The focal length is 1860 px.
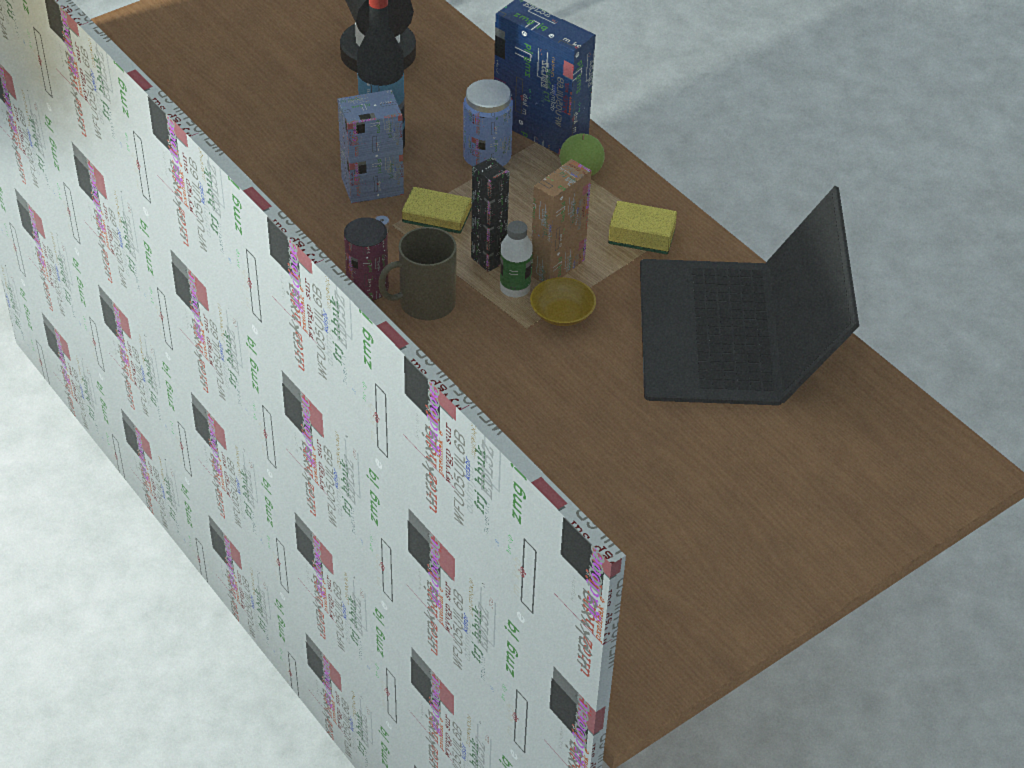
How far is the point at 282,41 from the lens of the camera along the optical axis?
3.35 meters

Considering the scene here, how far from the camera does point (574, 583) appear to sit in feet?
6.84

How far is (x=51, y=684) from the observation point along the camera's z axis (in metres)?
3.21

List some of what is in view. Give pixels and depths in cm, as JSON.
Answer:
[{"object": "jar", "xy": [487, 122], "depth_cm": 303.8}, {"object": "box", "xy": [544, 72], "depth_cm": 305.8}]

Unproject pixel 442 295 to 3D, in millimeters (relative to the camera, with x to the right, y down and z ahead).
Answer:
(-106, -135, 2839)

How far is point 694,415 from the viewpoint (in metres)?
2.74

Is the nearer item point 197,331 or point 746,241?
point 197,331

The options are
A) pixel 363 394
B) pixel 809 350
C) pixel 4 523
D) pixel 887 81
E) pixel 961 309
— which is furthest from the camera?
pixel 887 81

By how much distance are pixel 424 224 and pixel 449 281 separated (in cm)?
21.4

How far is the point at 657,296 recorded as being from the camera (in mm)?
2901

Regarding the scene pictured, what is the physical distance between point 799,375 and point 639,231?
397 millimetres

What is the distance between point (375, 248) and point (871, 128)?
188.5 centimetres

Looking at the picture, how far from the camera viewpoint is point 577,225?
2892 mm

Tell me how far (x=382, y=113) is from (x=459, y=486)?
0.92m

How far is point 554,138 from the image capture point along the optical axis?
10.290ft

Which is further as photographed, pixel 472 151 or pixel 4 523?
pixel 4 523

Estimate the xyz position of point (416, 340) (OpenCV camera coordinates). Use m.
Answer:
(-0.146, -0.066, 2.837)

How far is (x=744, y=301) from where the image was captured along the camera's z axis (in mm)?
2897
